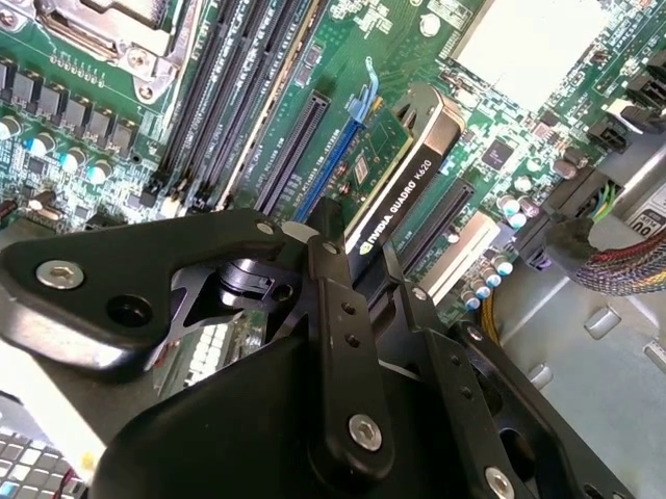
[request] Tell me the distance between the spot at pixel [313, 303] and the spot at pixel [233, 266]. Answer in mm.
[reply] Approximately 25 millimetres.
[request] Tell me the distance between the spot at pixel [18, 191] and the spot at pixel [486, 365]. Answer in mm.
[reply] Approximately 223 millimetres.
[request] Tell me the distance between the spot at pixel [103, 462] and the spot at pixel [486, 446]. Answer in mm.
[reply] Approximately 62 millimetres.
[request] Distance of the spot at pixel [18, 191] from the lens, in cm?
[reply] Approximately 20.0 centimetres.
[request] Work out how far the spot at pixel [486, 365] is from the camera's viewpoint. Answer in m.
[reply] I'd estimate 0.111 metres.
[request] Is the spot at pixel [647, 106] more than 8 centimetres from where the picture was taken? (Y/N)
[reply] Y
